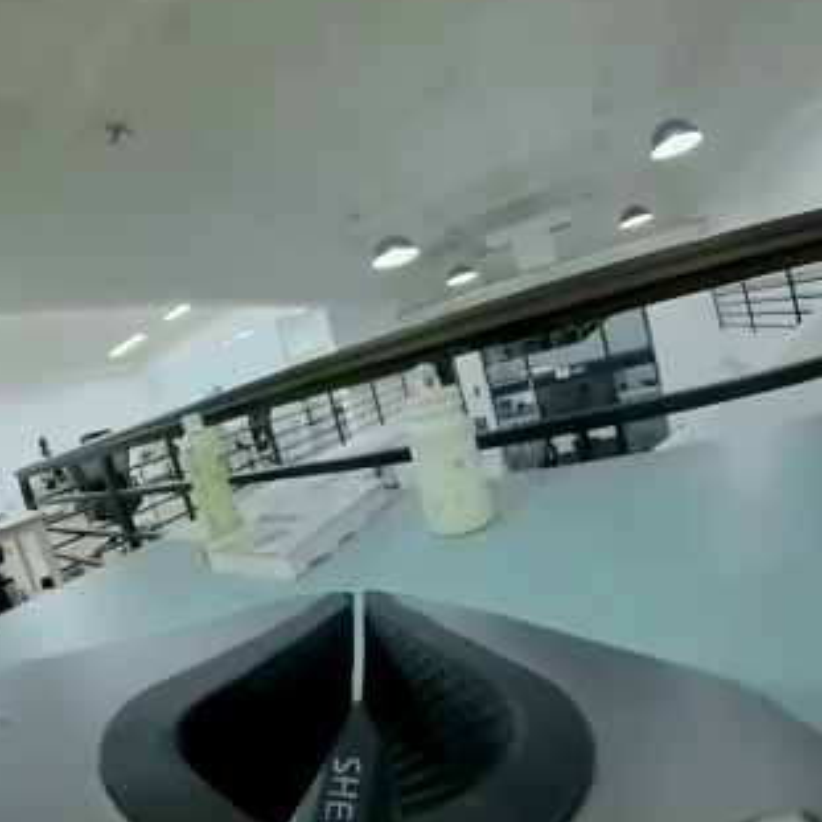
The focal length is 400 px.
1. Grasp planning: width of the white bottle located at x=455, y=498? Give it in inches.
2.8in
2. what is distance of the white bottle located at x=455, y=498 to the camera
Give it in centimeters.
43.3cm
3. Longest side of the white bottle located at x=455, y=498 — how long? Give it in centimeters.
18.0cm
